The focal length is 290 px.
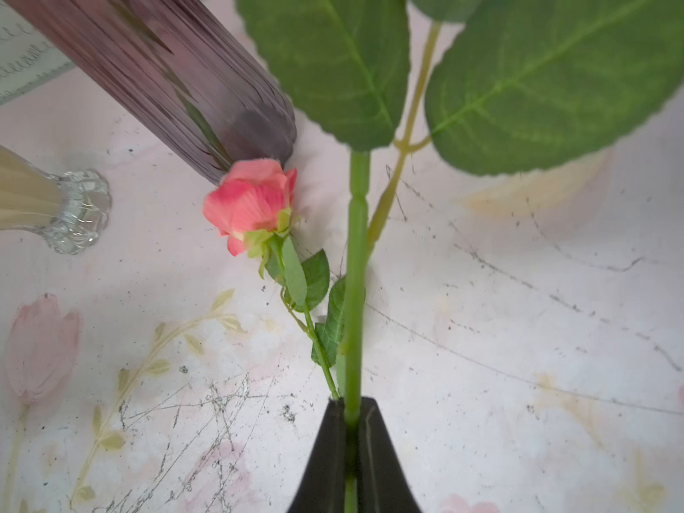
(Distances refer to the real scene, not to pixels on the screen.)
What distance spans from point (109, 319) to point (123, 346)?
0.109 feet

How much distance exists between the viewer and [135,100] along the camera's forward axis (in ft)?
0.566

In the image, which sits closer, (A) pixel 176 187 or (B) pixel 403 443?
(B) pixel 403 443

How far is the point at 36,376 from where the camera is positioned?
0.322 meters

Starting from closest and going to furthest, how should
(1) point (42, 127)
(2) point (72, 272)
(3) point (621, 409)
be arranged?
(3) point (621, 409)
(2) point (72, 272)
(1) point (42, 127)

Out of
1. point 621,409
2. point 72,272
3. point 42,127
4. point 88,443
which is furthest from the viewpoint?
point 42,127

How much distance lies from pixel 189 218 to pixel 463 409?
29.7 centimetres

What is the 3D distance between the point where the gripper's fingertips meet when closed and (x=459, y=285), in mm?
155

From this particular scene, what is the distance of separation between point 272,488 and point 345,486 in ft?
0.681

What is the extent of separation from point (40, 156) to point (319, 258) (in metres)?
0.410

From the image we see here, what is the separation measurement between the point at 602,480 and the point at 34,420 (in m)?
0.507

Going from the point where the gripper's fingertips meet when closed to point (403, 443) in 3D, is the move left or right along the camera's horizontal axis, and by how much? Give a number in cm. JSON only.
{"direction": "right", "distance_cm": 4.3}

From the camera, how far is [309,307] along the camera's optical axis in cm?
24.3

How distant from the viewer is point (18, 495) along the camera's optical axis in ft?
0.996

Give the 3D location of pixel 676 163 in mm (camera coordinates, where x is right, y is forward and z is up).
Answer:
(234, 193, 61)

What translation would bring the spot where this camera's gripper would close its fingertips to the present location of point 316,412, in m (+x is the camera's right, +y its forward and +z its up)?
(-0.024, 0.139, -0.069)

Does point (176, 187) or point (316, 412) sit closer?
point (316, 412)

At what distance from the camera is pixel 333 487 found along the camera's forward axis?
0.211 feet

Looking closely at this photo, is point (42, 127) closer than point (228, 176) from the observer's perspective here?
No

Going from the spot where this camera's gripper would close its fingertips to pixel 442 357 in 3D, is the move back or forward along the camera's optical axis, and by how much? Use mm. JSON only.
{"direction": "forward", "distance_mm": 120}

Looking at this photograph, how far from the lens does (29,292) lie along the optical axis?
34.5 centimetres

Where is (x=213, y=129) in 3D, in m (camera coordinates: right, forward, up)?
(-0.092, 0.208, 0.086)

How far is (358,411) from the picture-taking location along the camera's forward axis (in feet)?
0.275

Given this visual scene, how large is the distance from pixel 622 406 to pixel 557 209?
128 millimetres

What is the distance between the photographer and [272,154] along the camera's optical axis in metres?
0.247

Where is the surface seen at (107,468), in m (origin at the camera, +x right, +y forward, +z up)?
(-0.221, 0.281, -0.187)

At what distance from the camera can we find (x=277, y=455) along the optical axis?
239 mm
